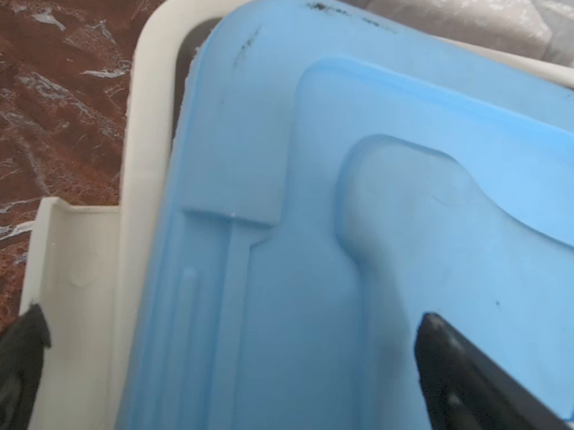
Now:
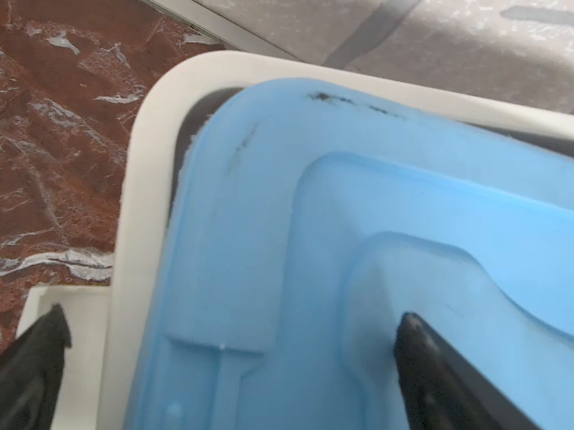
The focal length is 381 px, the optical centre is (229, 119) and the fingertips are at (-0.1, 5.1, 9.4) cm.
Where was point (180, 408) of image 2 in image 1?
[194, 271]
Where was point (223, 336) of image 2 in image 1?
[234, 207]
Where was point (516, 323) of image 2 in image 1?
[494, 217]
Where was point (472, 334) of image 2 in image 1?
[456, 223]
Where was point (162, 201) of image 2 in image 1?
[166, 111]
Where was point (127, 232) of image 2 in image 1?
[135, 136]
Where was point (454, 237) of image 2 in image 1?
[439, 143]
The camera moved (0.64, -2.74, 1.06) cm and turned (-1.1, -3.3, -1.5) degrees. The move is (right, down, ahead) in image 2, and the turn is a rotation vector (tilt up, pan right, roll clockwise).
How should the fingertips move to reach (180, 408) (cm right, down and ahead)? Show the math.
Match in image 1: (194, 271)
Lens distortion: small
Without the rotation = (194, 271) rotated by (1.1, 3.3, 1.5) degrees = (212, 261)
Parallax in y = 261 − 408 = -147 px
Pixels from centre = 261 − 119 = 142 px
Depth = (focal length × move down − pixels from centre × move ahead) ÷ parallax = (381 × (-2.74) − 142 × 1.06) ÷ (-147) = (-1043.94 − 150.52) ÷ (-147) = -1194.46 ÷ (-147) = 8.1 cm
Right of the camera ≈ -1.0 cm
Down from the camera ≈ 5.8 cm
Offset = (right, down, depth) − fingertips = (-1.0, 5.8, 8.1) − (-0.1, 5.1, 9.4) = (-0.9, 0.7, -1.3) cm
Between the fingers? yes
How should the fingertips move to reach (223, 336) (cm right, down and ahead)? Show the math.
Match in image 1: (234, 207)
Lens distortion: small
Without the rotation = (234, 207) rotated by (1.1, 3.3, 1.5) degrees = (254, 200)
Parallax in y = 200 − 336 = -136 px
Pixels from centre = 200 − 119 = 81 px
Depth = (focal length × move down − pixels from centre × move ahead) ÷ parallax = (381 × (-2.74) − 81 × 1.06) ÷ (-136) = (-1043.94 − 85.86) ÷ (-136) = -1129.8 ÷ (-136) = 8.3 cm
Right of the camera ≈ -0.1 cm
Down from the camera ≈ 4.4 cm
Offset = (right, down, depth) − fingertips = (-0.1, 4.4, 8.3) − (-0.1, 5.1, 9.4) = (0.0, -0.7, -1.1) cm
Between the fingers? maybe
